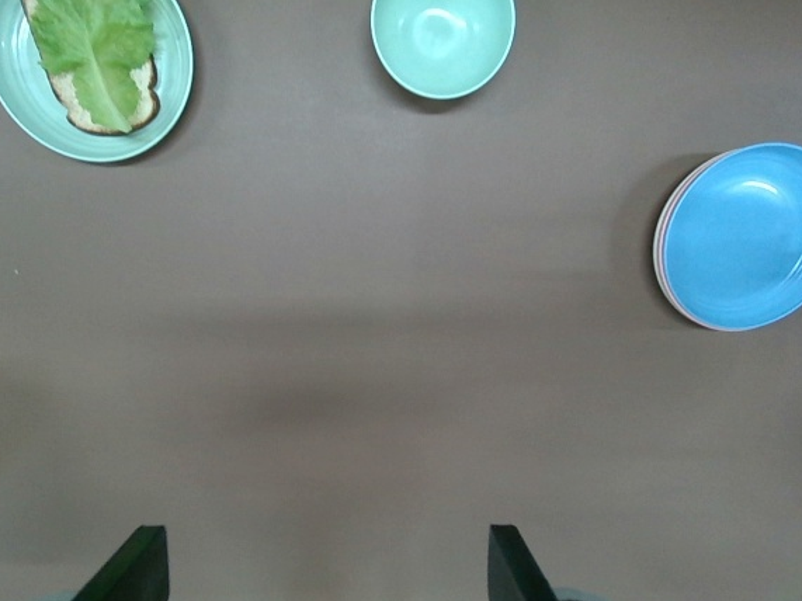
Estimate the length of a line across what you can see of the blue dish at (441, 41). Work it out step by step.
Physical size ≈ 12.8 cm
Edges: (374, 44), (510, 44)
Size in the image = 510 - 374 = 136 px
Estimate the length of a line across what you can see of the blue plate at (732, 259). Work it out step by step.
Physical size ≈ 19.3 cm
Edges: (732, 152), (732, 329)
Size in the image = 329 - 152 = 177 px
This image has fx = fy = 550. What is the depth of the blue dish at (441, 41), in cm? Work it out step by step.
Distance from the camera = focal length * physical size / size in the image = 550 * 12.8 / 136 = 51.8 cm
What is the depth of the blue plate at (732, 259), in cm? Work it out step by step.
Distance from the camera = focal length * physical size / size in the image = 550 * 19.3 / 177 = 60.0 cm
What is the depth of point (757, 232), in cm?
59.8
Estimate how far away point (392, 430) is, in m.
0.65
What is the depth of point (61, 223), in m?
0.58
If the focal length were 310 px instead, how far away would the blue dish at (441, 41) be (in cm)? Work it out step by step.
Distance from the camera = focal length * physical size / size in the image = 310 * 12.8 / 136 = 29.2 cm
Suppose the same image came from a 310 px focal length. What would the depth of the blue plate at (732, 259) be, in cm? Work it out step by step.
Distance from the camera = focal length * physical size / size in the image = 310 * 19.3 / 177 = 33.8 cm
